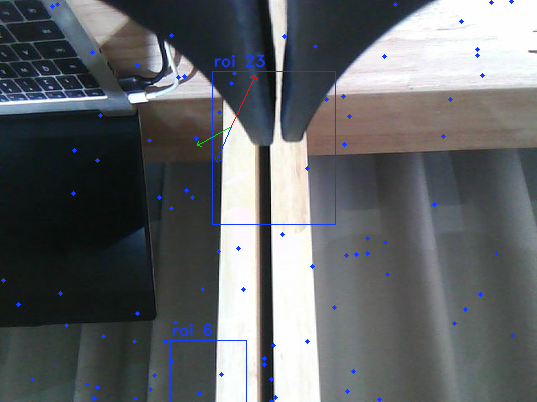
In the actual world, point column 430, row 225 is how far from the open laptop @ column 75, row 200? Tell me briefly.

About 44.0 cm, straight-line.

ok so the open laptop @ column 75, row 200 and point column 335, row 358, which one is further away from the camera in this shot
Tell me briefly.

point column 335, row 358

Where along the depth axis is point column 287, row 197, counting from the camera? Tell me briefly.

About 19.5 cm from the camera.

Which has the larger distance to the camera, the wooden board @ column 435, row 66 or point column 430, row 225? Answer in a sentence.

My answer is point column 430, row 225.

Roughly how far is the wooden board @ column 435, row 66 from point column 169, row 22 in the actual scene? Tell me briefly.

About 37.4 cm apart.

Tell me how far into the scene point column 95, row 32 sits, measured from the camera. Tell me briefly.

Maybe 33.2 cm.

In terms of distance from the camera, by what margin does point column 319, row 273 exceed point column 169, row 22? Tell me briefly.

Roughly 50.7 cm.

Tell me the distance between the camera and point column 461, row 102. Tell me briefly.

Maybe 43.8 cm.

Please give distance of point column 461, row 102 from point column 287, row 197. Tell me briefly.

Just about 32.6 cm.

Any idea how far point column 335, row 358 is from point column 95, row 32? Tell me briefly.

Estimated: 44.6 cm.

